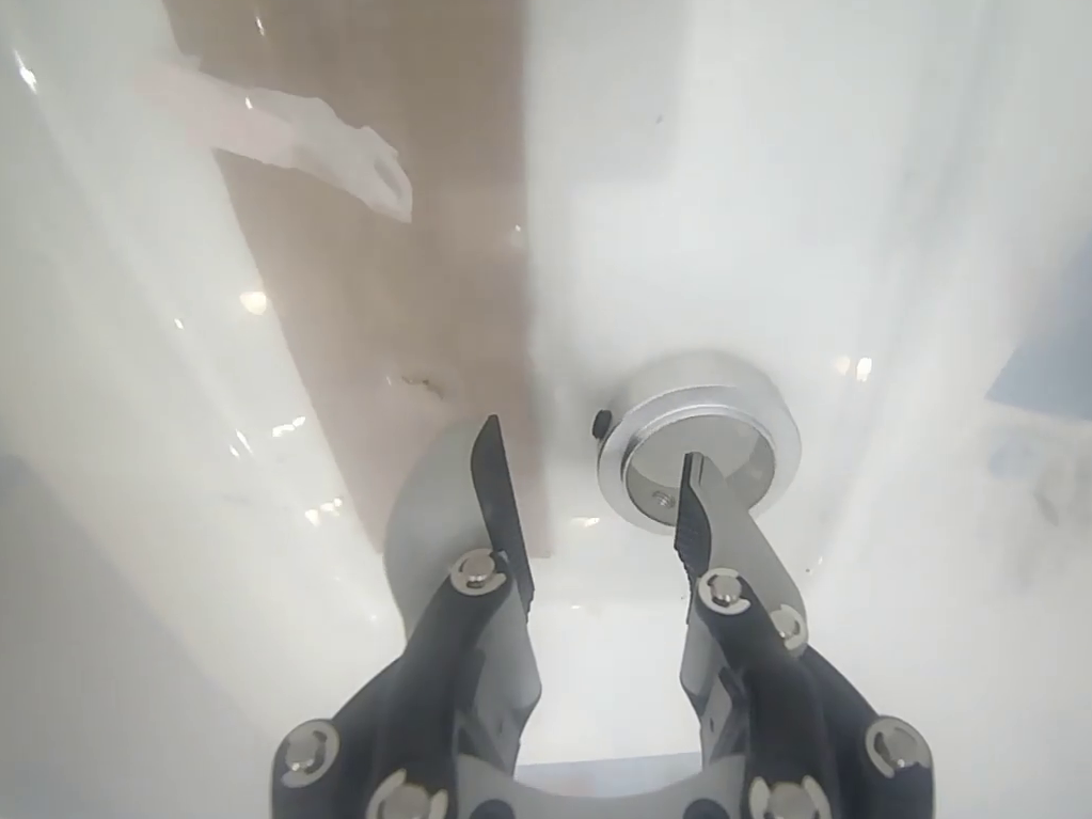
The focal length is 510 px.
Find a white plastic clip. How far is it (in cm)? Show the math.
Pixel: (304, 136)
Opposite edges: (140, 80), (408, 177)
Apparent size = √((408 − 140)² + (177 − 80)²) = 285 px
True size ≈ 5.1 cm
Depth = focal length × true size / apparent size = 510 × 5.1 / 285 = 9.1 cm
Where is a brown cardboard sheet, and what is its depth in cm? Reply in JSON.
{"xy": [374, 260], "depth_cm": 10.5}
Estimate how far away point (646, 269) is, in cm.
10.5
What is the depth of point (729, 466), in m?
0.131
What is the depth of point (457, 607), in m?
0.085
